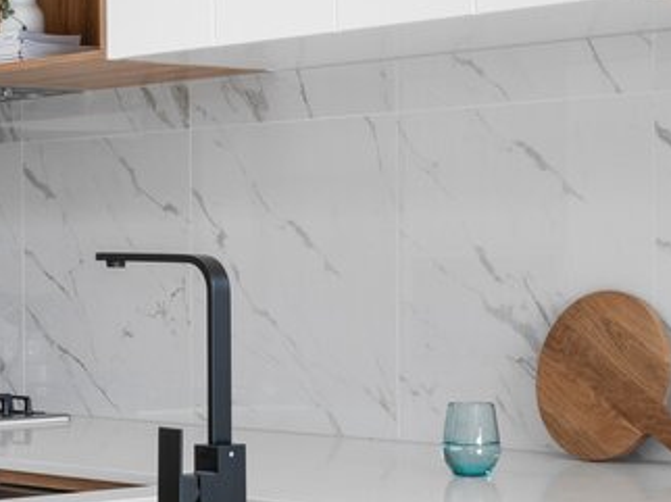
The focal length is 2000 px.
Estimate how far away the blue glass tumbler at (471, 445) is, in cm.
310.4
